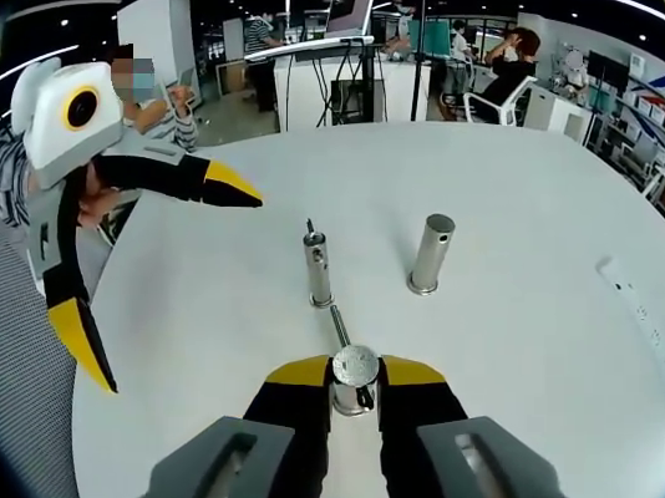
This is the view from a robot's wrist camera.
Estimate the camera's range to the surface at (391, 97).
Its depth is about 166.2 cm.
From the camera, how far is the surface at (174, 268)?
Depth: 22.6 cm.
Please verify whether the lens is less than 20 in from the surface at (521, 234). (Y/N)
Y
